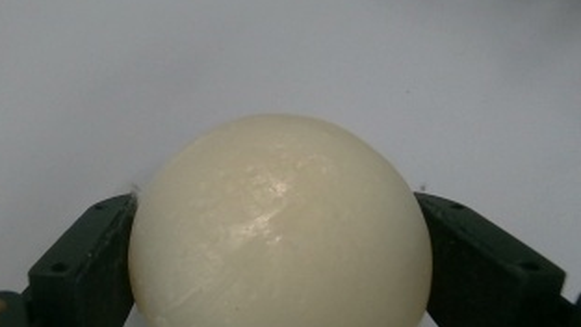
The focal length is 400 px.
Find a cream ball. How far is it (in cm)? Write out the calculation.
Location: (279, 253)
Endpoints: (130, 263), (429, 263)
Size in the image = 429 - 130 = 299 px
Actual size ≈ 6.0 cm
Depth = focal length * actual size / size in the image = 400 * 6.0 / 299 = 8.0 cm
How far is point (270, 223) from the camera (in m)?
0.075
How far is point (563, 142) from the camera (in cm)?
13.8
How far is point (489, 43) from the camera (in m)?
0.156
